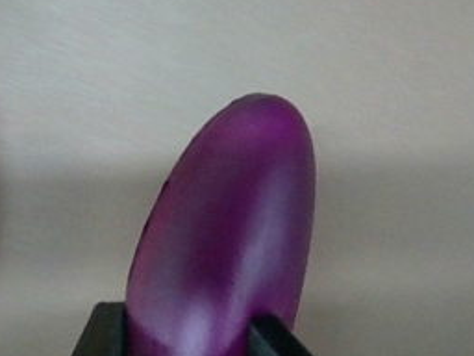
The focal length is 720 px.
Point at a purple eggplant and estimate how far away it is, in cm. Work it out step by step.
Location: (224, 240)
Edges: (126, 294), (293, 317)
Apparent size = √((293 − 126)² + (317 − 294)²) = 169 px
Real size ≈ 3.6 cm
Distance from the camera = focal length × real size / apparent size = 720 × 3.6 / 169 = 15.3 cm
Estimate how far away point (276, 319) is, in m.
0.15
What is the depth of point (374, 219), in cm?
25.1
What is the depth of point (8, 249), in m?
0.24
